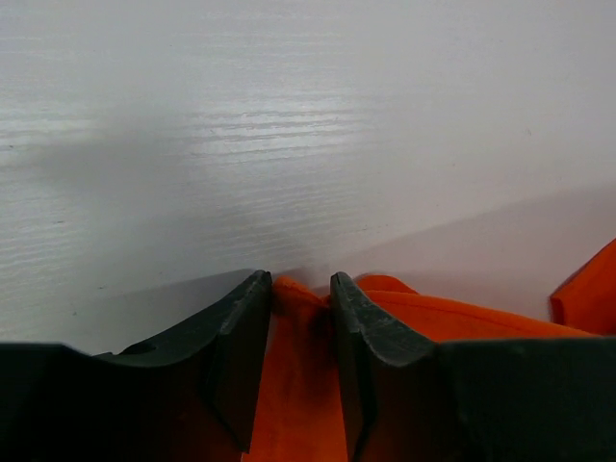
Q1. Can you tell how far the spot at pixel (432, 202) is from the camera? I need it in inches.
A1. 7.0

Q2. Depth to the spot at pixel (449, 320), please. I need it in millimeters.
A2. 147

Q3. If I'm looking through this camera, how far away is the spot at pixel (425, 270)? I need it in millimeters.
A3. 182

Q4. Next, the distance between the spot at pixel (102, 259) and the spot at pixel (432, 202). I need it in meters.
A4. 0.138

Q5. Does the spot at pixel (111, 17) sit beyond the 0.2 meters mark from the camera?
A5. No

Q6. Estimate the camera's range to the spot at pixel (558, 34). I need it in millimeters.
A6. 198

